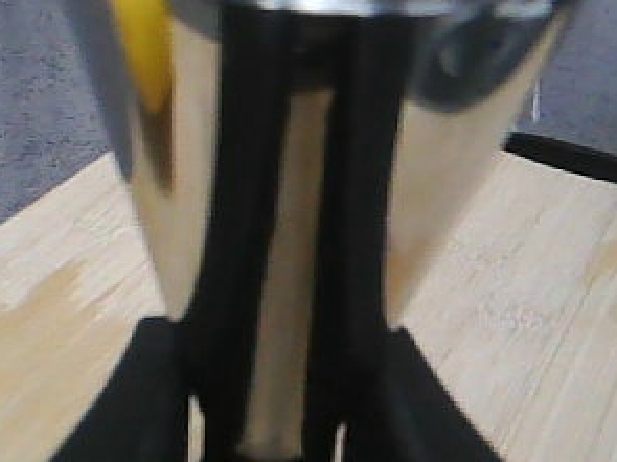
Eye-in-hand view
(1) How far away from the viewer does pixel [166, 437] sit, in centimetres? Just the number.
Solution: 8.8
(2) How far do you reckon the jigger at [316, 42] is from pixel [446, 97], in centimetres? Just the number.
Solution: 1.2
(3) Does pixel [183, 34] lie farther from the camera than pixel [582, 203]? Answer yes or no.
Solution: No.
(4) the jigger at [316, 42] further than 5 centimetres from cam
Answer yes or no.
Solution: Yes.
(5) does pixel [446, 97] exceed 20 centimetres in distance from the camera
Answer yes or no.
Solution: No.
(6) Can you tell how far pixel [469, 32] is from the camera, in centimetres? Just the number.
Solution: 6.7
